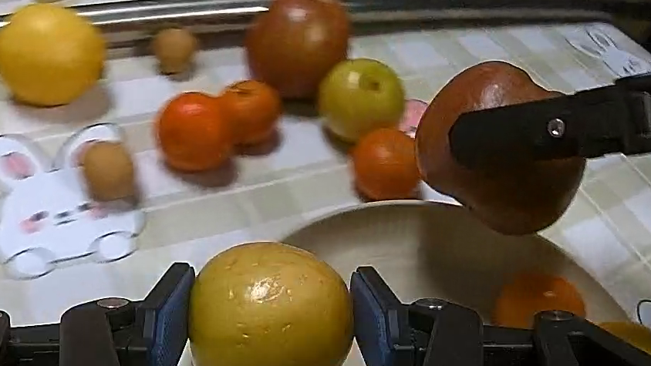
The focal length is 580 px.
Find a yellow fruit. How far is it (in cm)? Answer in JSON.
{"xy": [270, 310], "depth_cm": 12.5}
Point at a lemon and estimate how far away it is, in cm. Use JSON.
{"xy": [47, 52], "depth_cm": 27.3}
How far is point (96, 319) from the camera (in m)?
0.097
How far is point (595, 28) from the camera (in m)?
0.494
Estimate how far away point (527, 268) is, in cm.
23.3
